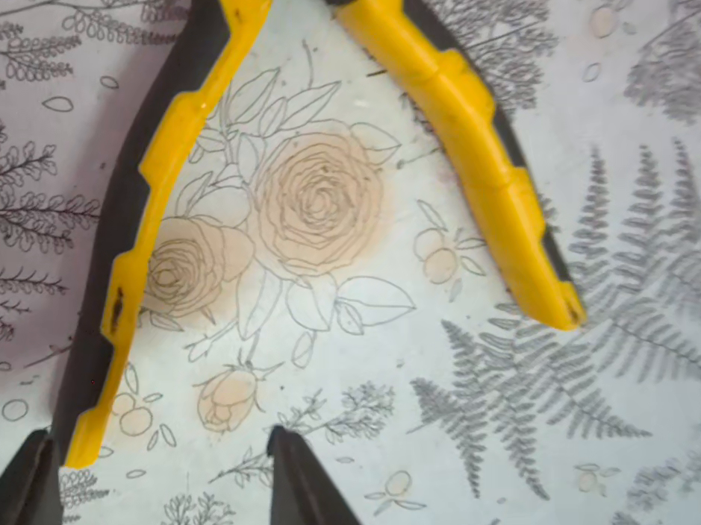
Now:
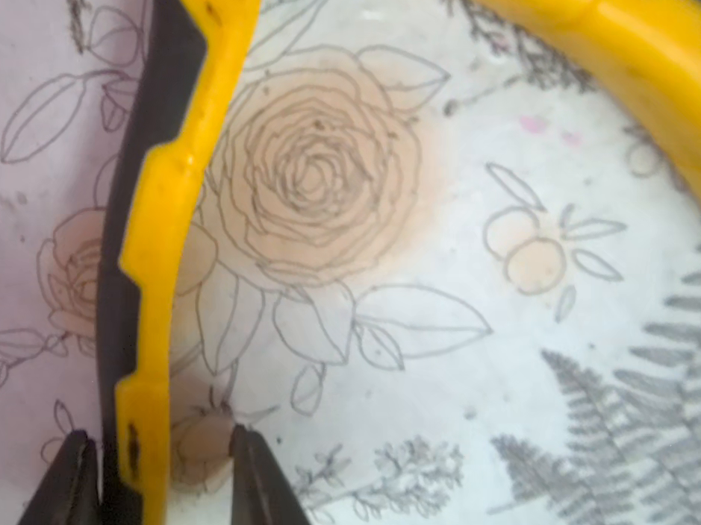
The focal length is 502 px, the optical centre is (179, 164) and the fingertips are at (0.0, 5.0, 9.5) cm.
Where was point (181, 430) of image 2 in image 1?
[216, 383]
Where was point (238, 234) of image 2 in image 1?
[269, 239]
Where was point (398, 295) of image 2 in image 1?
[363, 283]
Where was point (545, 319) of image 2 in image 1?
[444, 300]
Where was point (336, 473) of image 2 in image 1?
[316, 410]
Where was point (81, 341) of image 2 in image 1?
[153, 315]
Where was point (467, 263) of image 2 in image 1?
[404, 263]
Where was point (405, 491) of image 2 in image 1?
[358, 421]
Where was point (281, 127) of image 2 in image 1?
[302, 168]
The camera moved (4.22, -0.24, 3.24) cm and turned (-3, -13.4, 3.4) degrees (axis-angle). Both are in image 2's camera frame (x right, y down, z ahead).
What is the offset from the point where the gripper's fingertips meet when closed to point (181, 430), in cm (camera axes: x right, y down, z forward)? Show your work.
In image 1: (216, 383)
Lens distortion: small
With the camera's turn undone = (216, 383) rotated by (3, 13.4, -3.4) degrees = (349, 356)
Shift in x = 349 - 181 = 168 px
Pixels from centre = 349 - 179 = 170 px
Depth = (focal length * move right - pixels from centre * move ahead) / shift = (502 * 4.22 - 170 * 3.24) / 168 = (2118.44 - 550.8) / 168 = 1567.64 / 168 = 9.3 cm
Right of the camera: about 0.0 cm
Down from the camera: about 4.6 cm
Offset = (right, down, depth) - fingertips = (0.0, 4.6, 9.3) - (0.0, 5.0, 9.5) = (0.0, -0.4, -0.2) cm
Between the fingers? yes
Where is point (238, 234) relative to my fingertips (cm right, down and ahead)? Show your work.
In image 1: (269, 239)
Lens distortion: small
With the camera's turn undone = (269, 239) rotated by (3, 13.4, -3.4) degrees = (401, 207)
Shift in x = 401 - 238 = 163 px
Pixels from centre = 401 - 179 = 222 px
Depth = (focal length * move right - pixels from centre * move ahead) / shift = (502 * 4.22 - 222 * 3.24) / 163 = (2118.44 - 719.28) / 163 = 1399.16 / 163 = 8.6 cm
Right of the camera = (x - centre x) * depth / focal length = (238 - 179) * 8.6 / 502 = 1.0 cm
Down from the camera = (y - centre y) * depth / focal length = (234 - 164) * 8.6 / 502 = 1.2 cm
Offset = (right, down, depth) - fingertips = (1.0, 1.2, 8.6) - (0.0, 5.0, 9.5) = (1.0, -3.8, -0.9) cm
Between the fingers? no
